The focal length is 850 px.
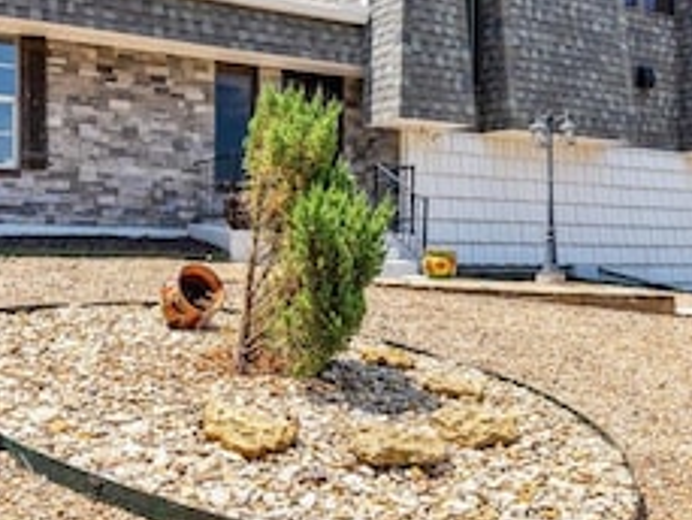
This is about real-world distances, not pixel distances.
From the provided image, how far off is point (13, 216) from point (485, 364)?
6919 mm

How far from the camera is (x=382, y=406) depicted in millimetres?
5153

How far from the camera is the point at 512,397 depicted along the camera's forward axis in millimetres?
5798

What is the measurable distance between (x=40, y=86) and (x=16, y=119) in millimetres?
543

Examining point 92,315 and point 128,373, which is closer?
point 128,373

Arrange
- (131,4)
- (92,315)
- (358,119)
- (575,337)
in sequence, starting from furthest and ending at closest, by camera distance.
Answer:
(358,119) → (131,4) → (575,337) → (92,315)

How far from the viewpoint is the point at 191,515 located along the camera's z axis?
3.60 meters

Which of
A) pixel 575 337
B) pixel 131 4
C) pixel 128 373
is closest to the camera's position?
pixel 128 373

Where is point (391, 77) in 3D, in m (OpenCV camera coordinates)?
(0.59, -2.62, 12.23)

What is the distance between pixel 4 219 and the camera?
34.8 feet

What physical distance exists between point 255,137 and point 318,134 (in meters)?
0.44

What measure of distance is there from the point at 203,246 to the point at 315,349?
668 cm

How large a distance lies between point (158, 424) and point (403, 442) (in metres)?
1.28

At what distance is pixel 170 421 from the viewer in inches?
176

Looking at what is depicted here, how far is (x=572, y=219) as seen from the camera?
1495cm

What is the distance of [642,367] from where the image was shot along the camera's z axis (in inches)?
284

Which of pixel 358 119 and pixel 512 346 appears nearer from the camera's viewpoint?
pixel 512 346

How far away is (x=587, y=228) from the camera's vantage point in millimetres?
15150

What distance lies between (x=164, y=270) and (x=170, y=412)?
4410mm

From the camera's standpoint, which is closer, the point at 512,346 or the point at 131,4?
the point at 512,346

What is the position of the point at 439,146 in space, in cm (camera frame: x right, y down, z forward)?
(138, -176, 1335)

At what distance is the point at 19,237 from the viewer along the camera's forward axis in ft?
34.6

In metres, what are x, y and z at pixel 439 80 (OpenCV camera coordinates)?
(1.30, -2.62, 12.53)
